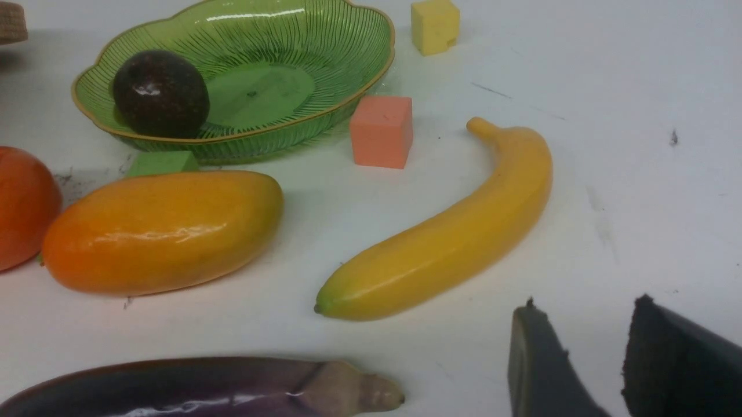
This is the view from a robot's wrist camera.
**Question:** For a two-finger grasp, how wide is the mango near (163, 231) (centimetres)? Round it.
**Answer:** 6 cm

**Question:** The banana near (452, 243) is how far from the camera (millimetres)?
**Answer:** 262 mm

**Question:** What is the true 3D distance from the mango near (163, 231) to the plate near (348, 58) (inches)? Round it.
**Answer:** 10 in

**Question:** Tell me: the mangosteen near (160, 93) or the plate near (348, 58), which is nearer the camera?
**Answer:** the mangosteen

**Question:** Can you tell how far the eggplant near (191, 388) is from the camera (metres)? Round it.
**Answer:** 0.21 m

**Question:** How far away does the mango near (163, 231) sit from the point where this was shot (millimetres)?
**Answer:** 259 mm

